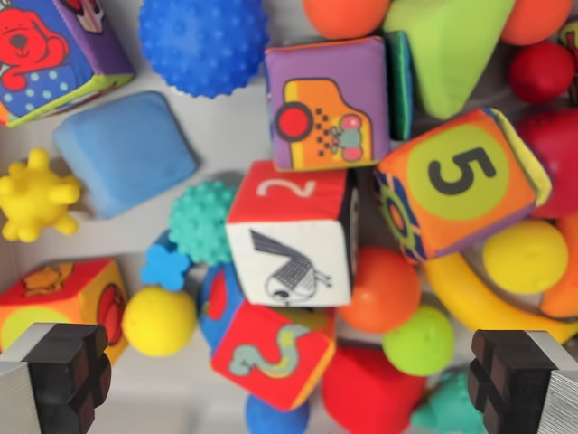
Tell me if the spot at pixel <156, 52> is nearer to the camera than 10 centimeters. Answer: no
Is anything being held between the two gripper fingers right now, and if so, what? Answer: No, nothing is held
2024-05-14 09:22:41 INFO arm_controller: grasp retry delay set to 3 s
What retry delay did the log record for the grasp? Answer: 3 s
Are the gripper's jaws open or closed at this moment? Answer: Open
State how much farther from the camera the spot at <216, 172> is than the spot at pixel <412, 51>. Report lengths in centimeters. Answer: 10.2 centimeters
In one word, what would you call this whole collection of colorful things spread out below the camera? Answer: Toys
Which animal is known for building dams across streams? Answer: The beaver
